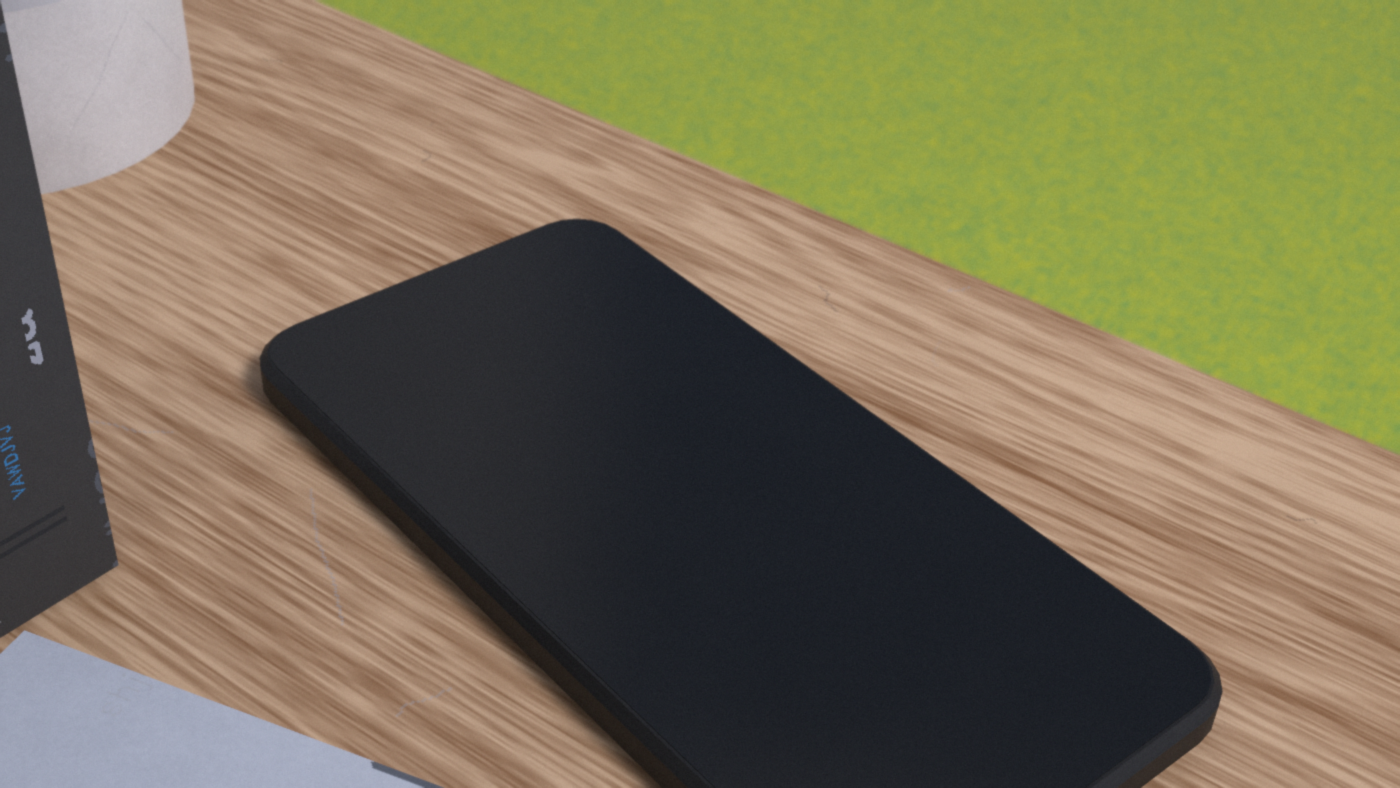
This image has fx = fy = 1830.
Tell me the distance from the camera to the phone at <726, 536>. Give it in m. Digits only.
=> 0.286
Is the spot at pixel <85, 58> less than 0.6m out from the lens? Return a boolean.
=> True
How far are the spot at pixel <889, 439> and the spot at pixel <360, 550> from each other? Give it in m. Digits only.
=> 0.089
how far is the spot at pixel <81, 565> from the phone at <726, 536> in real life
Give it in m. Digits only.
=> 0.099
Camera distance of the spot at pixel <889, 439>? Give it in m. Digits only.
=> 0.306
